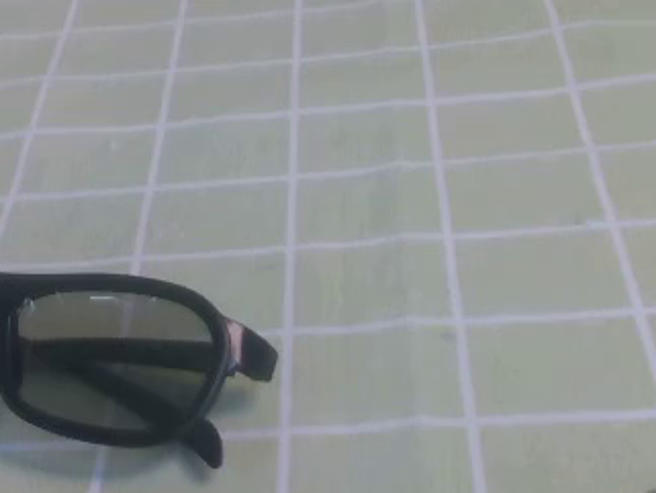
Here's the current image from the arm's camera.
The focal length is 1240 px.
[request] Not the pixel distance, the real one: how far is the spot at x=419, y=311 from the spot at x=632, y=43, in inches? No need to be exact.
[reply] 7 inches
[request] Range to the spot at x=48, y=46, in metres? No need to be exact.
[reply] 0.53 metres
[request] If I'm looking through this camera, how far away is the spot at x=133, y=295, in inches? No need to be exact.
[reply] 14 inches
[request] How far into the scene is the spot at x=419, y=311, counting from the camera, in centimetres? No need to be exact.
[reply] 37 centimetres
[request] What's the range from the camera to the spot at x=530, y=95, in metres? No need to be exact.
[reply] 0.46 metres
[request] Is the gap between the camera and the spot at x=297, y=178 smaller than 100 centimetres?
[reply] Yes
